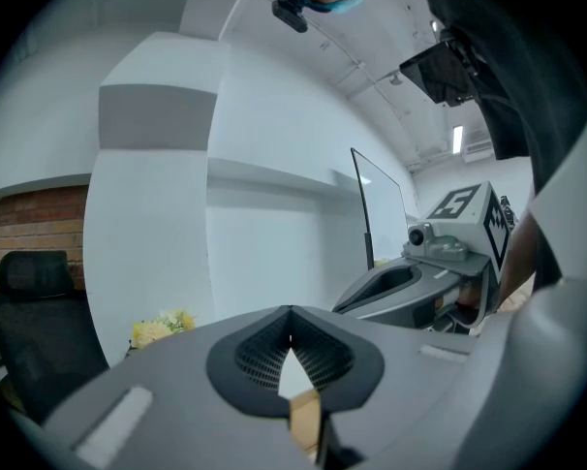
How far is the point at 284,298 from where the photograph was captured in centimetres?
77.0

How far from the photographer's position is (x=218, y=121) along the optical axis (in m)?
0.50

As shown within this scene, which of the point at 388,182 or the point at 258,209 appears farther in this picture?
the point at 388,182

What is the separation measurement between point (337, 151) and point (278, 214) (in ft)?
2.39

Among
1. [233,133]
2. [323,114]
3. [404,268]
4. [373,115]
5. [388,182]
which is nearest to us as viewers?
[404,268]

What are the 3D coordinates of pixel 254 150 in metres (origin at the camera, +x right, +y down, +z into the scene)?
(-0.174, -0.379, 0.589)

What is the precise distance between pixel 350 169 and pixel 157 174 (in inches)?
48.64

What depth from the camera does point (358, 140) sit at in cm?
140.6

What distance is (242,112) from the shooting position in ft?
1.89

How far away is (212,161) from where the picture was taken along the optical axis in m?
0.49

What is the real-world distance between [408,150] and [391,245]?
3492mm

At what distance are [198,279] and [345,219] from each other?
1129 millimetres

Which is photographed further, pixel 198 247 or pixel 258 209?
pixel 258 209

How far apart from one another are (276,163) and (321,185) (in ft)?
1.16

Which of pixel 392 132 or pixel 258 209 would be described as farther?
pixel 392 132

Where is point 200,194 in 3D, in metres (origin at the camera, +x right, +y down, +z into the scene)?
(-0.304, -0.133, 0.417)

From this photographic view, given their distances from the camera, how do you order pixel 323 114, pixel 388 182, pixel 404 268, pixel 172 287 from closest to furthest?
pixel 404 268 → pixel 172 287 → pixel 323 114 → pixel 388 182

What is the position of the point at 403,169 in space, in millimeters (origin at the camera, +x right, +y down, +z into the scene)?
(2795, -1662, 3040)

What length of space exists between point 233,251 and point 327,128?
1166 millimetres

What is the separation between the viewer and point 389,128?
7.151 ft

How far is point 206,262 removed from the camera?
0.41 metres

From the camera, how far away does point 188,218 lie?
388mm

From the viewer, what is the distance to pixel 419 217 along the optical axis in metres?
3.58
